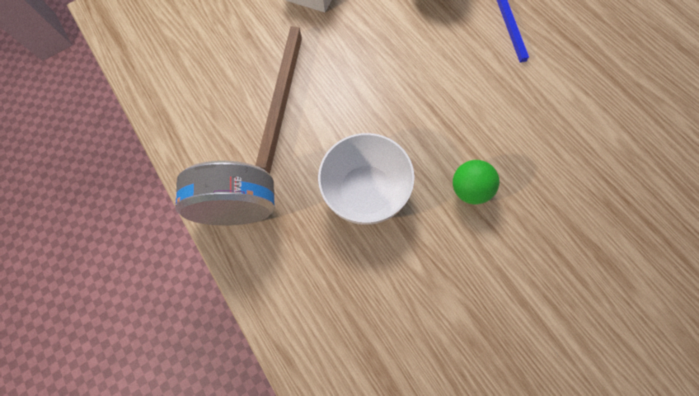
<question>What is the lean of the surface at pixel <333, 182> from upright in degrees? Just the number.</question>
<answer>36</answer>
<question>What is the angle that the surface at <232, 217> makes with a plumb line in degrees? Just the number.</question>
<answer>0</answer>
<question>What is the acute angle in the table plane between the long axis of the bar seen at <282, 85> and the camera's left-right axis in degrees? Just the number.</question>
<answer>81</answer>
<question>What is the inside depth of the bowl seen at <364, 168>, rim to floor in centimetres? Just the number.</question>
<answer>4</answer>
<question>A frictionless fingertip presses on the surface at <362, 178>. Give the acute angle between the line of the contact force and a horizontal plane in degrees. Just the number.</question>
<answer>90</answer>
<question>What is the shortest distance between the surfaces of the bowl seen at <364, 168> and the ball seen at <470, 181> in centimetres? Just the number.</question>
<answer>4</answer>
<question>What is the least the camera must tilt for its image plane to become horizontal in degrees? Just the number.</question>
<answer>19</answer>
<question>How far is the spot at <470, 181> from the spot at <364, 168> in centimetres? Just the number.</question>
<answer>11</answer>
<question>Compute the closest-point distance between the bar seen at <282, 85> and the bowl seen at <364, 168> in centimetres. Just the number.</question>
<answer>6</answer>
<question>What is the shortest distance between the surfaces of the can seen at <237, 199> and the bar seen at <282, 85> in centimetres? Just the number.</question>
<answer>2</answer>
